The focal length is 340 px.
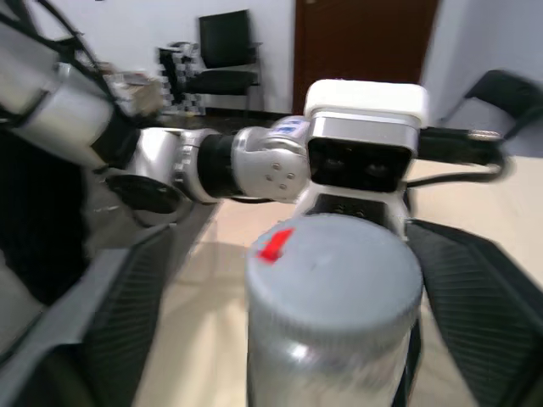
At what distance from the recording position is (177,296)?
0.348 meters

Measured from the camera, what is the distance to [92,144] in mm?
248

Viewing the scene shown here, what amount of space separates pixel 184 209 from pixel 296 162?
4.41 inches

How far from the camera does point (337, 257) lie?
8.8cm

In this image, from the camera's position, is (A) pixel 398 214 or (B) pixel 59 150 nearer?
(A) pixel 398 214

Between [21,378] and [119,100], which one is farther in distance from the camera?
[119,100]

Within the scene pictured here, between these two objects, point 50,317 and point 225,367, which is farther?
point 225,367

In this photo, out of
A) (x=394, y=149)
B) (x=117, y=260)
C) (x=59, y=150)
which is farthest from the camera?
(x=59, y=150)

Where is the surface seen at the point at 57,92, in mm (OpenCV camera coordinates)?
(-143, -75, 226)

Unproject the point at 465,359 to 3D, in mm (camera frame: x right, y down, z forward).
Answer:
(44, 35, 73)

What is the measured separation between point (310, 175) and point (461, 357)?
0.352 ft

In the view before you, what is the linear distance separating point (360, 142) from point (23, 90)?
0.219m

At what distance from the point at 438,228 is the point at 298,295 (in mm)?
42

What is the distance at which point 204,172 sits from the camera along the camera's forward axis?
27.4 centimetres

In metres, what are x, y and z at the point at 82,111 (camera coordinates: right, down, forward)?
(-0.132, -0.066, 0.238)

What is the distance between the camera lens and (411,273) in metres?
0.085

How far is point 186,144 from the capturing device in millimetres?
273

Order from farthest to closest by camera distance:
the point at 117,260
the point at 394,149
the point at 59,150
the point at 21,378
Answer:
the point at 59,150
the point at 394,149
the point at 117,260
the point at 21,378

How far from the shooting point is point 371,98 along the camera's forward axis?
0.137m

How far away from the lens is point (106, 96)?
10.05 inches

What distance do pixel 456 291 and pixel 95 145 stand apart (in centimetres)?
25.2

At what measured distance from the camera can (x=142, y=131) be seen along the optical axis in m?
0.275
